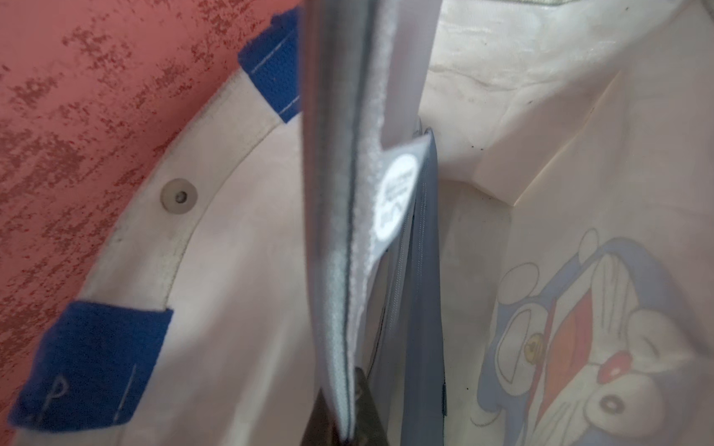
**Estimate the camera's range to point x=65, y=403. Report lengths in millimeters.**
About 85 millimeters from the camera.

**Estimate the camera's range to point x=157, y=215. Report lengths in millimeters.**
About 114 millimeters from the camera.

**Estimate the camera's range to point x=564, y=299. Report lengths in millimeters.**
About 175 millimeters from the camera.

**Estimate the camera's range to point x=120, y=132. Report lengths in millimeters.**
About 200 millimeters from the camera.

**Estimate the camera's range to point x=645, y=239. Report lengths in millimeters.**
About 122 millimeters from the camera.

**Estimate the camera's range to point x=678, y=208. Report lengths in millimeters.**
About 110 millimeters from the camera.

